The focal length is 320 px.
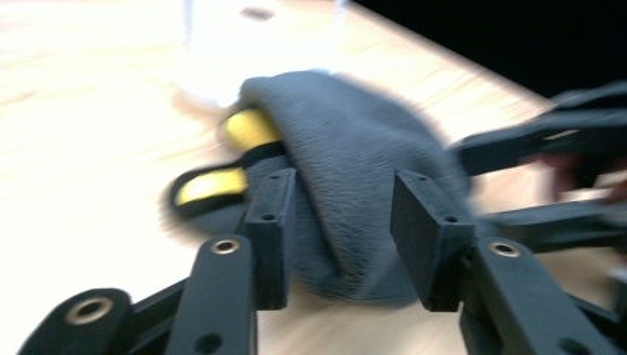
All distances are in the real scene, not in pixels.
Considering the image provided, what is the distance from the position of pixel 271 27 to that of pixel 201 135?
280mm

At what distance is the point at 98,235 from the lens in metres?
0.168

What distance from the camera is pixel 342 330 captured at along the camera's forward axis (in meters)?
0.158

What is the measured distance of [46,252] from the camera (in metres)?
0.156

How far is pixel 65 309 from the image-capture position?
2.06 inches

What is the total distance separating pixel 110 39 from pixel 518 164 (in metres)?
0.383

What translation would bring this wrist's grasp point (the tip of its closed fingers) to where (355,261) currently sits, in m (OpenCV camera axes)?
(0.006, 0.024, 0.009)

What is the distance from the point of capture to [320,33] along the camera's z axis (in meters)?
0.478

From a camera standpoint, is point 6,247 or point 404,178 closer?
point 404,178

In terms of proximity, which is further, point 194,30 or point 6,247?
point 194,30

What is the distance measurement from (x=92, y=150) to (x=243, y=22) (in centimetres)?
31.1

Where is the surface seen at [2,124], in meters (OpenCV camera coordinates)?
(-0.205, -0.035, 0.210)

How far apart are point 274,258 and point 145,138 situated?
7.82 inches

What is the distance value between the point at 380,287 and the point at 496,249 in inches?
3.70

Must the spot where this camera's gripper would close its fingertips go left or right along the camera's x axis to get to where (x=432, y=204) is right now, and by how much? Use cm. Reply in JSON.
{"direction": "right", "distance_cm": 1.9}

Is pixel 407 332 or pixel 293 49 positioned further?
pixel 293 49

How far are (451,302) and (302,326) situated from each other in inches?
3.90

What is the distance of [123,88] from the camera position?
0.886 feet

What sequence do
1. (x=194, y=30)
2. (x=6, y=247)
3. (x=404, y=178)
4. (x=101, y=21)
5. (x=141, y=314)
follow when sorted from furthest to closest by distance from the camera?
(x=101, y=21) → (x=194, y=30) → (x=6, y=247) → (x=404, y=178) → (x=141, y=314)

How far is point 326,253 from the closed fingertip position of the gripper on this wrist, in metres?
0.034

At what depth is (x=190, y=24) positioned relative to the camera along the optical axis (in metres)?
0.226

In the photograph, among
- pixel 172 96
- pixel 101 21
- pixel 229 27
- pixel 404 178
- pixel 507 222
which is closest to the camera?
pixel 404 178

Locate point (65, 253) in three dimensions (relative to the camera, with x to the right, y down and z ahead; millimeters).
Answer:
(-123, 37, 157)

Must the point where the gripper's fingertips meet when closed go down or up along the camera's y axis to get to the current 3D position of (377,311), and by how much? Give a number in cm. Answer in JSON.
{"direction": "down", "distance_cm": 6.3}

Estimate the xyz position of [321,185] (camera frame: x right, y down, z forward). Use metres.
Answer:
(0.003, 0.003, 0.127)

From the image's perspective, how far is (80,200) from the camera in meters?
0.181

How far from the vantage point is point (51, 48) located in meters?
0.292
